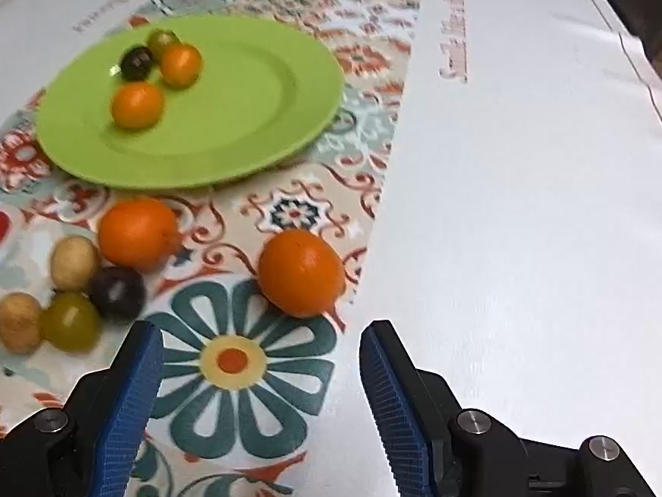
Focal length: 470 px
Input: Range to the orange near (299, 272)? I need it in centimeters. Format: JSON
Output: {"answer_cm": 19}
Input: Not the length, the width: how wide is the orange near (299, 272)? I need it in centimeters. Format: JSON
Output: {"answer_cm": 4}
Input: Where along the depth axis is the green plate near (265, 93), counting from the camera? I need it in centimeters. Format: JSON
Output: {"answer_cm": 33}
